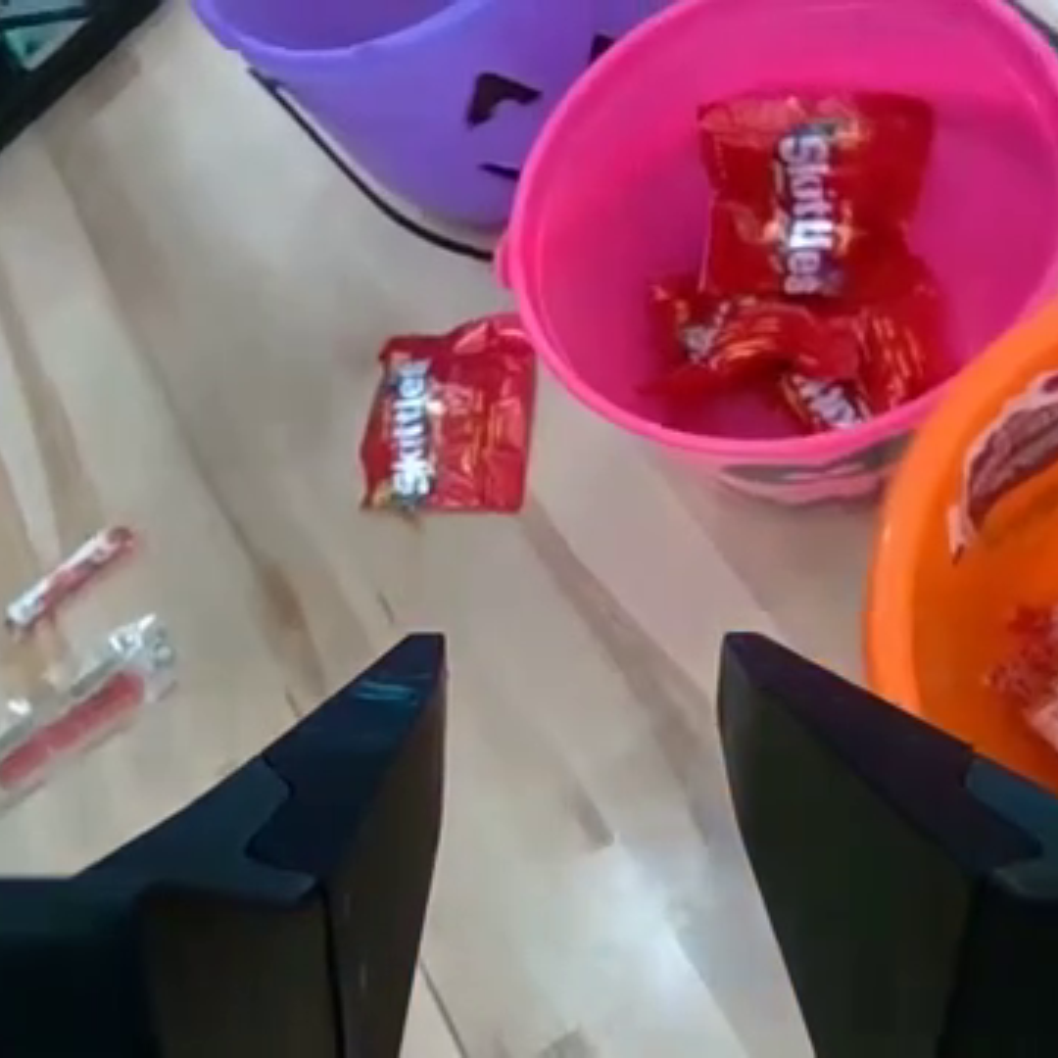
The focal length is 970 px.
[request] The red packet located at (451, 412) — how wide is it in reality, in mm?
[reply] 69
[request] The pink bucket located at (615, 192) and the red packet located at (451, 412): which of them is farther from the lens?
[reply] red packet
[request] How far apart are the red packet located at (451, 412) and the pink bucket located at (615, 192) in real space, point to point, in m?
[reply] 0.118
